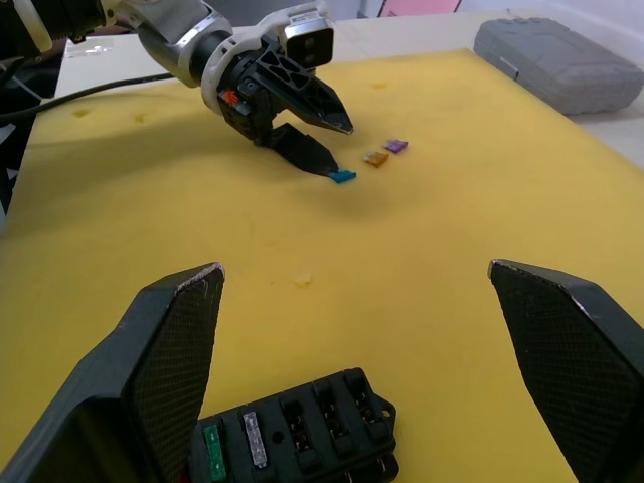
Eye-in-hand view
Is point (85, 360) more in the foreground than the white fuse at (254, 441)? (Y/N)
Y
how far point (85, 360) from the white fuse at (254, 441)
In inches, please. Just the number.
4.4
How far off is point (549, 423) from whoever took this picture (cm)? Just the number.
8.0
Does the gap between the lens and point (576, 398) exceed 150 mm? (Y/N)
N
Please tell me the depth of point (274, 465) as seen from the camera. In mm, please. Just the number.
152
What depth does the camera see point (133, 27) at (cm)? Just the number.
31.0
